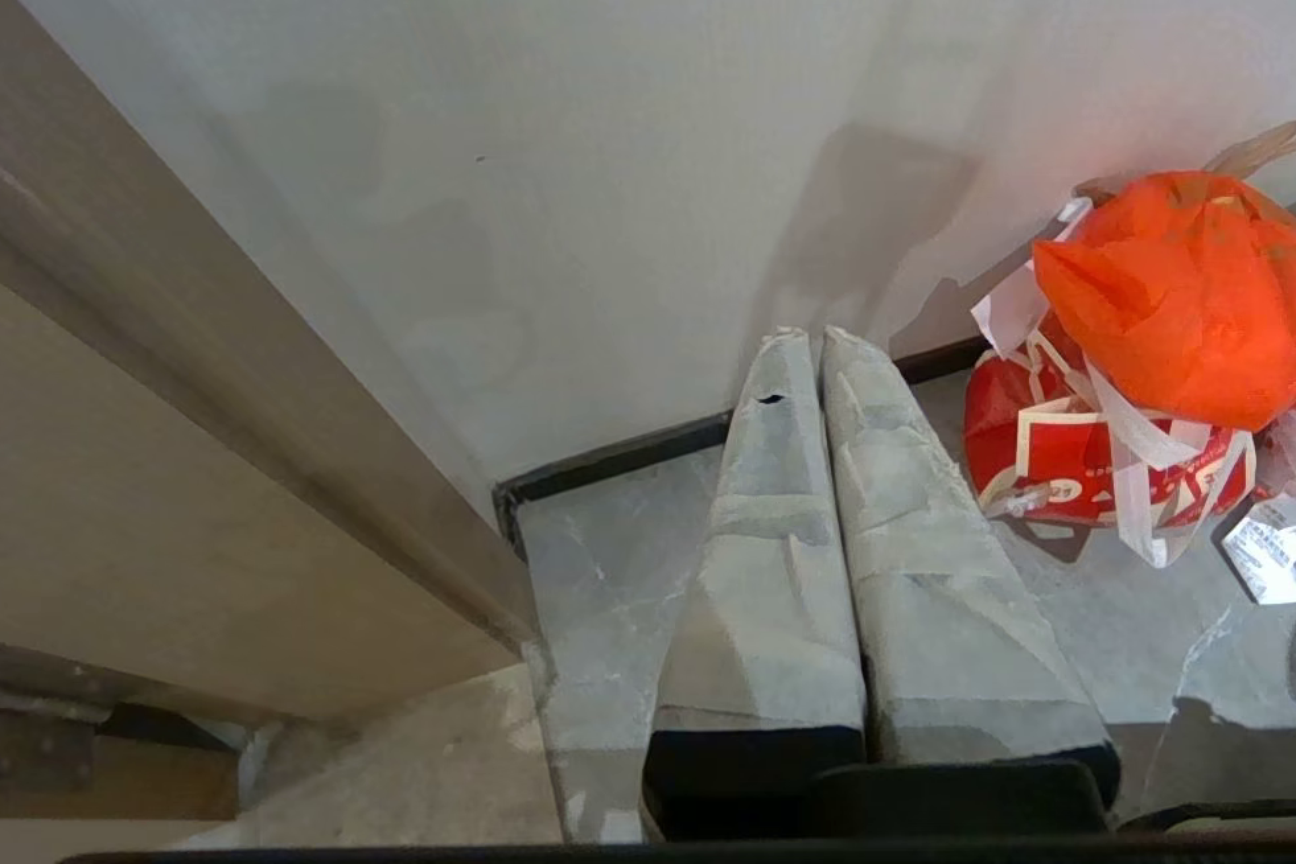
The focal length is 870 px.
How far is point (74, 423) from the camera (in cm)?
31.5
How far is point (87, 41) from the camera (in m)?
0.346
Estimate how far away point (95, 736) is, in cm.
58.9
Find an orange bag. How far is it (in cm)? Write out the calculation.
Position in the image: (1181, 284)
Edges: (1127, 187), (1273, 418)
Size in the image = √((1273 - 1127)² + (418 - 187)²) = 273 px
Physical size ≈ 19.4 cm
Depth = focal length × physical size / size in the image = 870 × 19.4 / 273 = 61.8 cm
